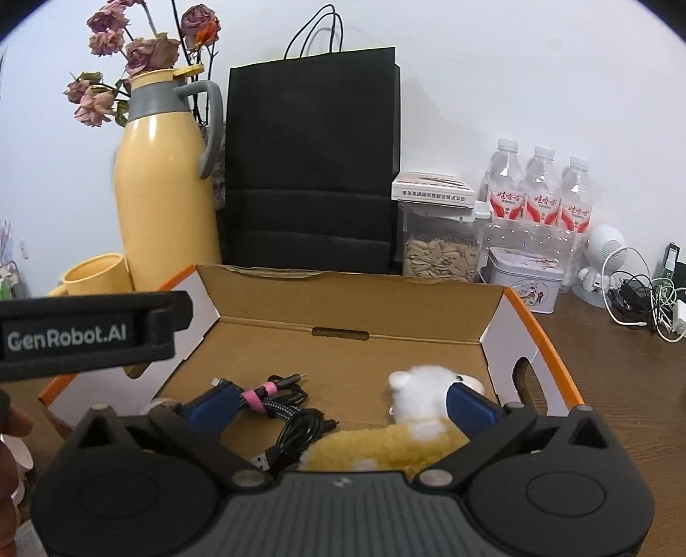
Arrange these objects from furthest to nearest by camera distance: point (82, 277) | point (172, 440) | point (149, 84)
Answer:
point (82, 277)
point (149, 84)
point (172, 440)

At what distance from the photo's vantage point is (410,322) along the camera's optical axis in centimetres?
31.4

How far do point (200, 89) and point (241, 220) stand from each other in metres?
0.215

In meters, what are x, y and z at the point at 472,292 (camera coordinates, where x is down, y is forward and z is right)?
(-0.016, 0.288, 0.123)

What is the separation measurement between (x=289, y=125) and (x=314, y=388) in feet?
1.124

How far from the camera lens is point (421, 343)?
1.047ft

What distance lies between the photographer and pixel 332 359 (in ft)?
0.972

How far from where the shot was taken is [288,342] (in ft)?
1.045

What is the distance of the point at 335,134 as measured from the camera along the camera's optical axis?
1.210 ft

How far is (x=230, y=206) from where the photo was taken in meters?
0.452

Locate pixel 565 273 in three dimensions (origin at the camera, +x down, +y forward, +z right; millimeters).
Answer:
(-59, 436, 369)

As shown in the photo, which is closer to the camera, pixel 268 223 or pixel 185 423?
pixel 185 423

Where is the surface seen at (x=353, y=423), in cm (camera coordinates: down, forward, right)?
(8.6, 22.9, 0.7)

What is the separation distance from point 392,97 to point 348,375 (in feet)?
1.054

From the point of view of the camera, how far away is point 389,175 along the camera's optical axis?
37.1cm

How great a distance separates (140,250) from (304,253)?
0.230 m

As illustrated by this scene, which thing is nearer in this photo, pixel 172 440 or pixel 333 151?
pixel 172 440

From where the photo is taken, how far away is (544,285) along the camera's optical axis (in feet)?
1.202

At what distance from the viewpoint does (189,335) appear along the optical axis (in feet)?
0.962

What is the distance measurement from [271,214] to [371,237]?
0.496ft

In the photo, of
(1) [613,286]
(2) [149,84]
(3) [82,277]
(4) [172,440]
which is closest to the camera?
(4) [172,440]

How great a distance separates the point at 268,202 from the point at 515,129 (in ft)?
1.318

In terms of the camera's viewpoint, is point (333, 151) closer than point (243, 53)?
Yes
